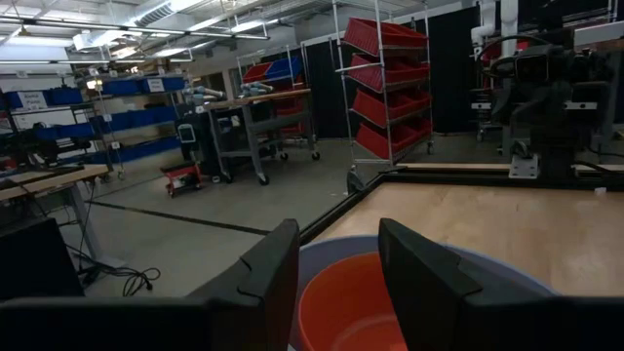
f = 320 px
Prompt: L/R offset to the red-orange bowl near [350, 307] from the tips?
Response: 1.4 cm to the right

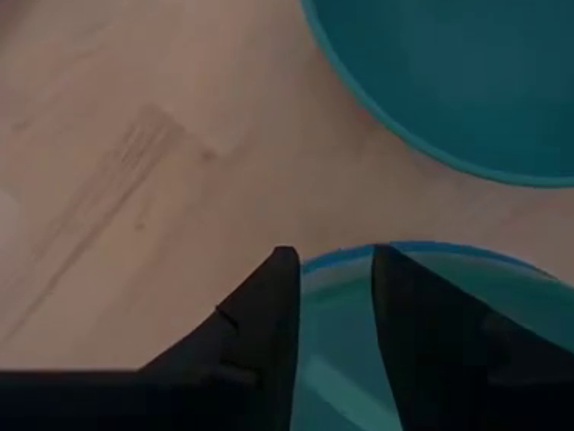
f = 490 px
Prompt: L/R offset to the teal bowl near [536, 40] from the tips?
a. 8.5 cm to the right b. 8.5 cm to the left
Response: a

